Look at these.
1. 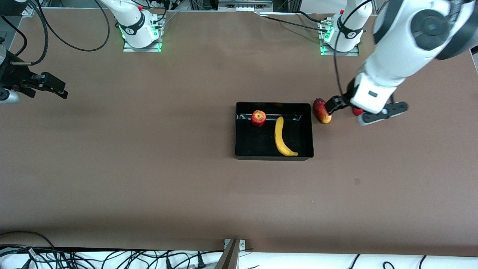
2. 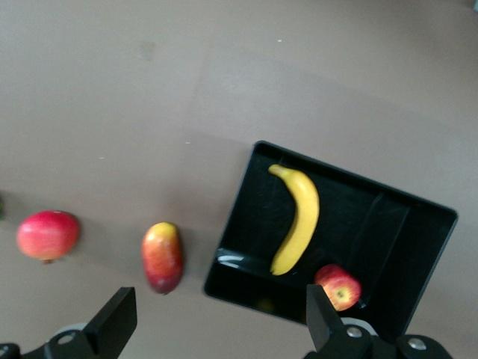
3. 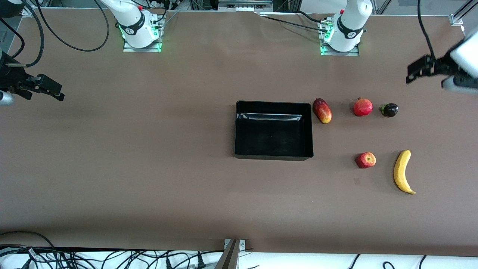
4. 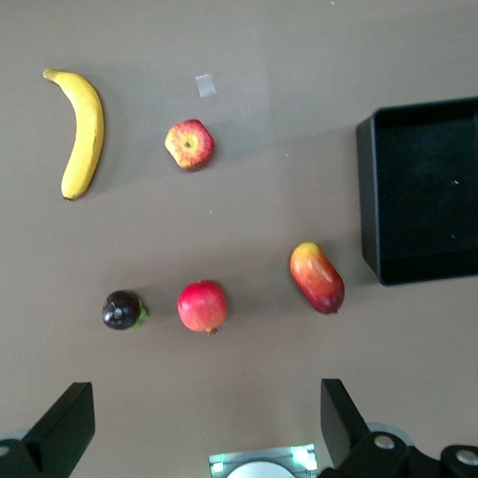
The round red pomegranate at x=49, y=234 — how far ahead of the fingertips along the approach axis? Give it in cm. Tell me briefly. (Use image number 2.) 27.0 centimetres forward.
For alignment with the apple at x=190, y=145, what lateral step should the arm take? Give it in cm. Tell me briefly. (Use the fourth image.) Probably 5.1 centimetres left.
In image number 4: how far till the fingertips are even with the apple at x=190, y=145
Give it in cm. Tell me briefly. 38.6 centimetres in the pointing direction.
